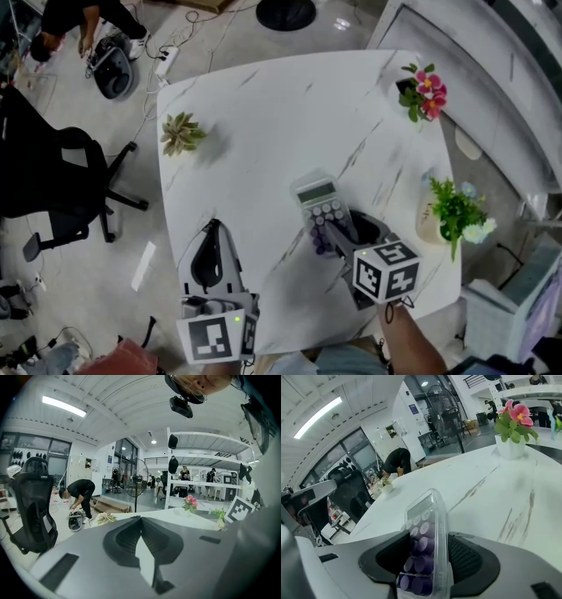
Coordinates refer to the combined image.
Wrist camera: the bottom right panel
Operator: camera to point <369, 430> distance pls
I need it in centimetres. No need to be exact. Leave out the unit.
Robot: 253
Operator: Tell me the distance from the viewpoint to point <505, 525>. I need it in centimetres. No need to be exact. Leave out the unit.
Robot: 8
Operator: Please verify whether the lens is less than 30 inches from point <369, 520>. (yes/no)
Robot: Yes
